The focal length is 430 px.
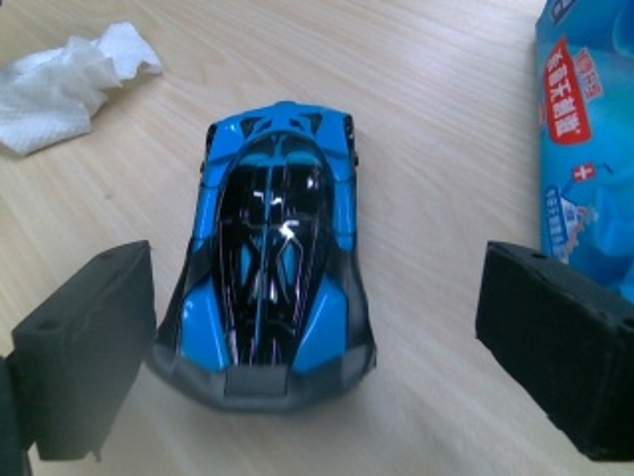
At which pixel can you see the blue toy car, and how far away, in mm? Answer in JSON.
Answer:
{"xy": [274, 268], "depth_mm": 139}

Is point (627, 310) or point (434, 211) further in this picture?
point (434, 211)

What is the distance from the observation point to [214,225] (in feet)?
0.498

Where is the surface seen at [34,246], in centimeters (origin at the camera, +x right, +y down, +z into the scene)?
(-13.4, 0.4, 19.2)

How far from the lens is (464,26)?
0.266 metres

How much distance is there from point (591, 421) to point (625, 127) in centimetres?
12.5

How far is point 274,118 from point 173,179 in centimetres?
6.0

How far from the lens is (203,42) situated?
0.930ft

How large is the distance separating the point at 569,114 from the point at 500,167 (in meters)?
0.033

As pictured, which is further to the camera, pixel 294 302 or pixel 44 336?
pixel 294 302

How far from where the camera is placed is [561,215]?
0.160m

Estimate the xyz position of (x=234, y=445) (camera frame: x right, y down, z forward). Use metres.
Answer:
(-0.027, 0.068, 0.139)

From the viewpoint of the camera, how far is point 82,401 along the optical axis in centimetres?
6.2

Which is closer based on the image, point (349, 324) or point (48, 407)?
point (48, 407)

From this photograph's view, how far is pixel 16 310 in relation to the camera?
17.3 cm

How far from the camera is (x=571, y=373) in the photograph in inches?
2.93

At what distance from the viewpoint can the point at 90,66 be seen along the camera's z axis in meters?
0.224

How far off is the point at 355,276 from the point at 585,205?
84 mm
